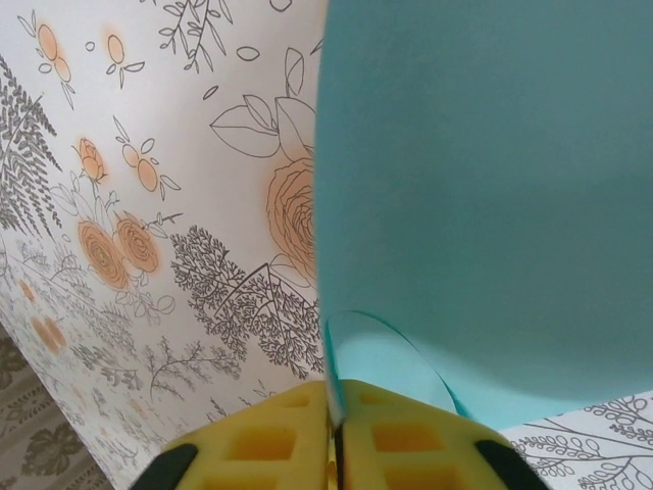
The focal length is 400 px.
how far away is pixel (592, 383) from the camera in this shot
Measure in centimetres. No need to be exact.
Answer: Approximately 8cm.
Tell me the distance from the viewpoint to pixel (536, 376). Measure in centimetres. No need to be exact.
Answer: It's about 9cm away.
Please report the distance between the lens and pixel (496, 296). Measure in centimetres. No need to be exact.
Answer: I'd say 9cm.
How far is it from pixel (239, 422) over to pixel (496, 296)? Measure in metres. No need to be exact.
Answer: The distance is about 0.06m.
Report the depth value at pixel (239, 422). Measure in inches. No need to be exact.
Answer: I'd estimate 3in.
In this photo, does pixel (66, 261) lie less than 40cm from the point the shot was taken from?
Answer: Yes
